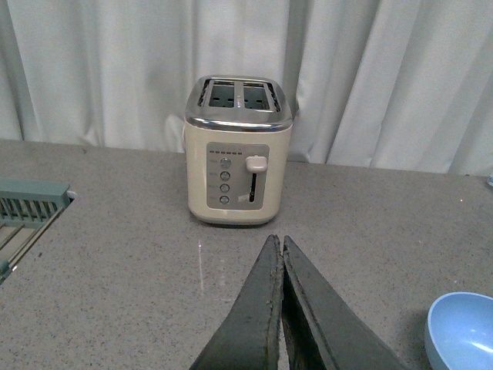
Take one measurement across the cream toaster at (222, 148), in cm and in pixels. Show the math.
True span ~ 14.3 cm
Edges: (185, 146), (286, 154)
Span in pixels = sqrt((286 - 185)**2 + (154 - 146)**2) = 101 px
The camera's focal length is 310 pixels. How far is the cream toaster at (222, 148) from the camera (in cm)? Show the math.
Distance from the camera = focal length * true span / span in pixels = 310 * 14.3 / 101 = 43.9 cm
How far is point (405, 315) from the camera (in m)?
0.38
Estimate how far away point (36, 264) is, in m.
0.42
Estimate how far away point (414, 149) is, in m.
0.68
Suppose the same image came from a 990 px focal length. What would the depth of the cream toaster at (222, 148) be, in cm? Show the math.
Distance from the camera = focal length * true span / span in pixels = 990 * 14.3 / 101 = 140.2 cm
